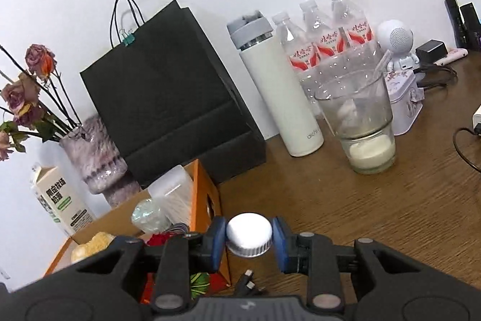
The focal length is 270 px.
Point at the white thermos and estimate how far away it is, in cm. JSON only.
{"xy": [280, 93], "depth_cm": 38.5}
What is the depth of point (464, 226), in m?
0.164
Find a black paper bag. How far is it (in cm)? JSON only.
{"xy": [172, 93], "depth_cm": 44.4}
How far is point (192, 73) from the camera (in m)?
0.424
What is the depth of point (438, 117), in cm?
30.9
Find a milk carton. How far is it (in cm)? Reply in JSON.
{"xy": [57, 197], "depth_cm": 45.0}
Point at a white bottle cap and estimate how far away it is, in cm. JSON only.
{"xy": [249, 235], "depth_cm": 11.9}
